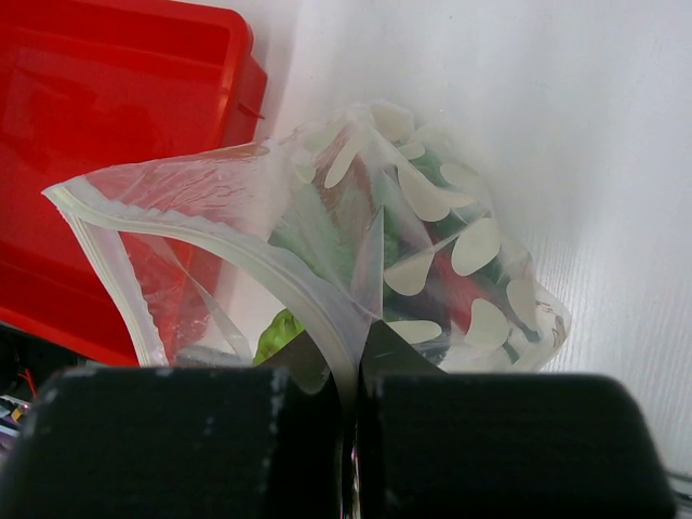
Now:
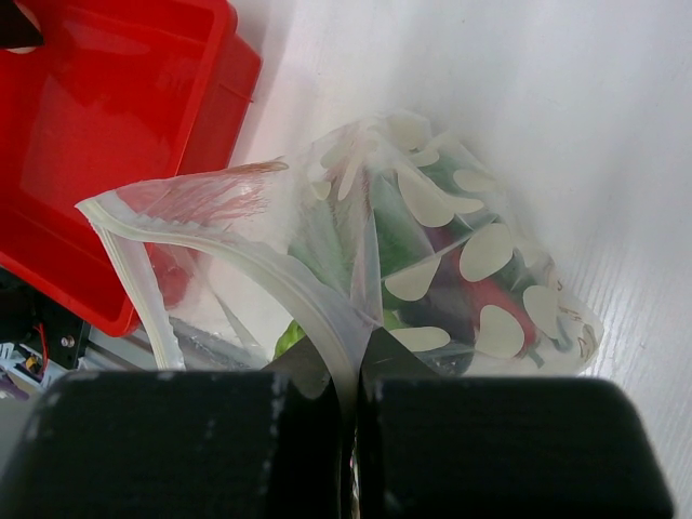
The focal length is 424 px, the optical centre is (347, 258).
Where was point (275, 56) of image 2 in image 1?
[281, 71]
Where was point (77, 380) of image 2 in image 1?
on the gripper
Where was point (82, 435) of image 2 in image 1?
on the gripper
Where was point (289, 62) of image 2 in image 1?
[295, 75]
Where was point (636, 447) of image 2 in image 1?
on the gripper
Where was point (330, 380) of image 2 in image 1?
on the gripper
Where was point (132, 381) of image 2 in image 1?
on the gripper
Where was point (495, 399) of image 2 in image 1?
on the gripper
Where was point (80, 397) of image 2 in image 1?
on the gripper
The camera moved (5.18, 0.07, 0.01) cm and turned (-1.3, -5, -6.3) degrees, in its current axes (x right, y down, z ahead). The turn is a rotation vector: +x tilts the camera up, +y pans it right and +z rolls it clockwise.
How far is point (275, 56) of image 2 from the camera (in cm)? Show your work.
In image 1: (281, 71)
Lens distortion: small
Corrected for the turn = (281, 71) rotated by (1.3, 5, 6.3) degrees = (339, 57)
Parallax in x = 339 - 275 = 64 px
Pixels from centre = 339 - 347 = -8 px
Depth = (focal length * move right - pixels from centre * move ahead) / parallax = (424 * 5.18 - (-8) * 0.01) / 64 = (2196.32 - (-0.08)) / 64 = 2196.4 / 64 = 34.3 cm
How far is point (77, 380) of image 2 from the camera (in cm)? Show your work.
In image 1: it moves with the camera, so can't triangulate
Depth: about 3.5 cm
